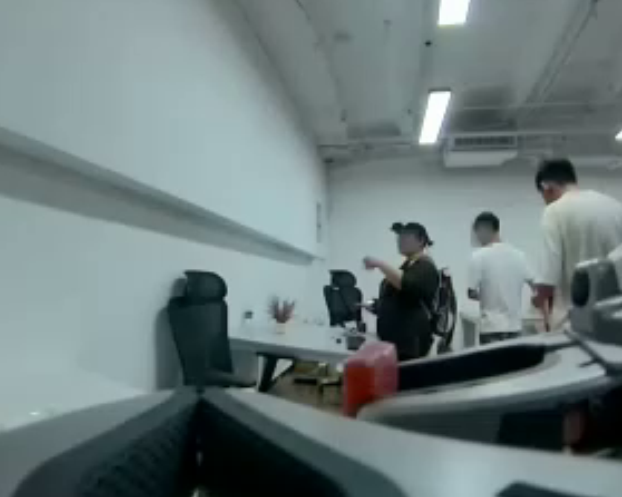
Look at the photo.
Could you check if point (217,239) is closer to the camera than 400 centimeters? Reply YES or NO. YES.
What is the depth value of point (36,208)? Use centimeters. 82 centimeters.
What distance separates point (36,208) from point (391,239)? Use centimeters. 470 centimeters.
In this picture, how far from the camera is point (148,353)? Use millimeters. 1391 millimeters.
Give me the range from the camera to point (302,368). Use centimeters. 371 centimeters.
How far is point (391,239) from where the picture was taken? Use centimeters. 506 centimeters.
